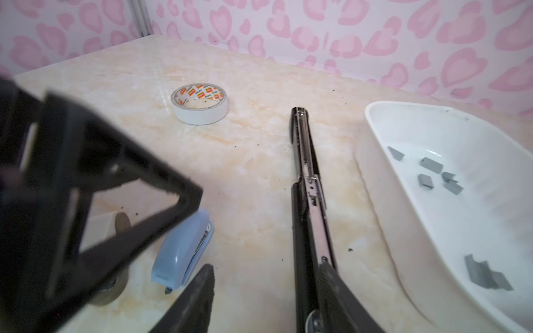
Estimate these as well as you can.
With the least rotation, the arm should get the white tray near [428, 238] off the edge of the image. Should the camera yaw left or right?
Left.

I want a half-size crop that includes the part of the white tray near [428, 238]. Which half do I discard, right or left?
Left.

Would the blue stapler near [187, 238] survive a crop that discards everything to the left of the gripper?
No.

